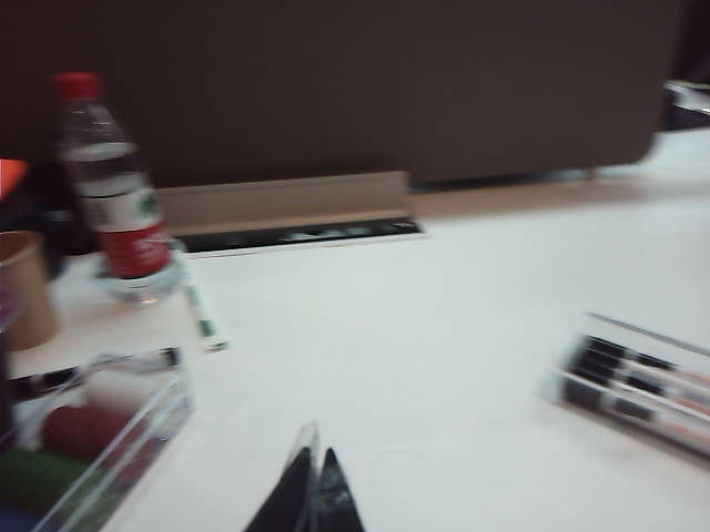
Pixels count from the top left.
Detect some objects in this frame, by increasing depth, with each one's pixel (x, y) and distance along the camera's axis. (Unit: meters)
1. green cylinder: [31, 482]; 0.294 m
2. clear plastic box: [102, 483]; 0.307 m
3. red cylinder: [82, 433]; 0.325 m
4. white cylinder: [118, 392]; 0.357 m
5. black marker pen: [578, 389]; 0.381 m
6. clear plastic box: [650, 380]; 0.383 m
7. black marker pen: [600, 369]; 0.396 m
8. black marker pen: [29, 387]; 0.408 m
9. black marker pen: [628, 355]; 0.411 m
10. brown paper cup: [23, 270]; 0.440 m
11. plastic water bottle: [117, 195]; 0.469 m
12. white green stick: [208, 328]; 0.484 m

